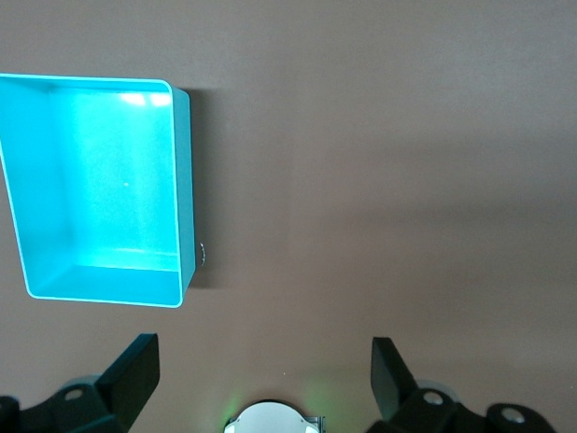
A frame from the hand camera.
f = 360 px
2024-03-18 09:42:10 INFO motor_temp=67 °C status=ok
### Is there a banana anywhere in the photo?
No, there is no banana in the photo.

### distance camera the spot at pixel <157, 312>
I'd say 66.0 cm.

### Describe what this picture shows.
An empty bright blue open container sits on a plain grey-brown surface, with black gripper fingers and a white rounded part visible along the bottom edge.

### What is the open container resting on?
It is resting on a plain grey-brown surface.

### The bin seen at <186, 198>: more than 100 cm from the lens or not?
Nope.

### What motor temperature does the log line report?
The log line reports a motor temperature of 67 °C.

